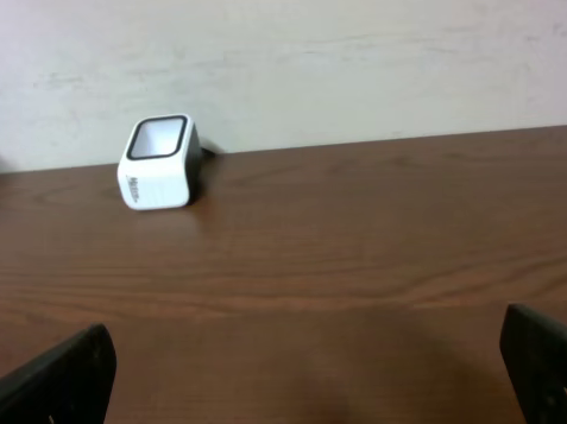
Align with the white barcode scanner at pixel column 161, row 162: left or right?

Left

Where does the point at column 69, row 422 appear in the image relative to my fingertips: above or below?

Below

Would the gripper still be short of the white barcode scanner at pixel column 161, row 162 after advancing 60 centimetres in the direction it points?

Nope

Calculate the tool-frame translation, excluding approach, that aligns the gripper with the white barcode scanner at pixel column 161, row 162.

Left by 16.7 centimetres; down by 7.2 centimetres

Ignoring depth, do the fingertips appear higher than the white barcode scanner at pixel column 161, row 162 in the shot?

Nope

